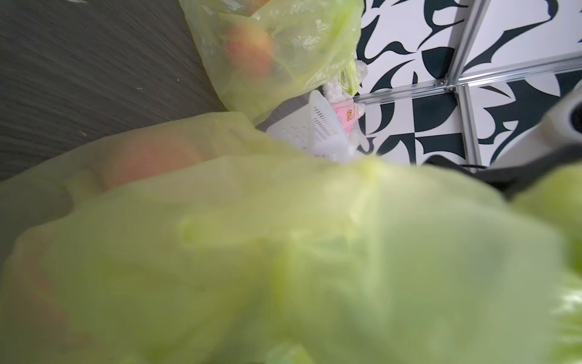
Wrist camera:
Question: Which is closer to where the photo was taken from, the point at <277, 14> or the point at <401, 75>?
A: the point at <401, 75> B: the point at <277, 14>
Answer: B: the point at <277, 14>

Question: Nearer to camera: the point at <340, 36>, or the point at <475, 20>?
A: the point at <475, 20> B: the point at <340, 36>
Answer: B: the point at <340, 36>

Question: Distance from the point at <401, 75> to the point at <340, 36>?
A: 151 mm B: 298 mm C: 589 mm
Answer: C: 589 mm

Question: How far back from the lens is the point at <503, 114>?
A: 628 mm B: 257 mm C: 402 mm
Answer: A: 628 mm

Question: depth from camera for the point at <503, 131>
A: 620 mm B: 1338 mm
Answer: A: 620 mm

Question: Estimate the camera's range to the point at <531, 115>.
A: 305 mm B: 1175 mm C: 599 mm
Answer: C: 599 mm

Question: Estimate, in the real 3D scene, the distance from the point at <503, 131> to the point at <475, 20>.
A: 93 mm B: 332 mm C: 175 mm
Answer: B: 332 mm

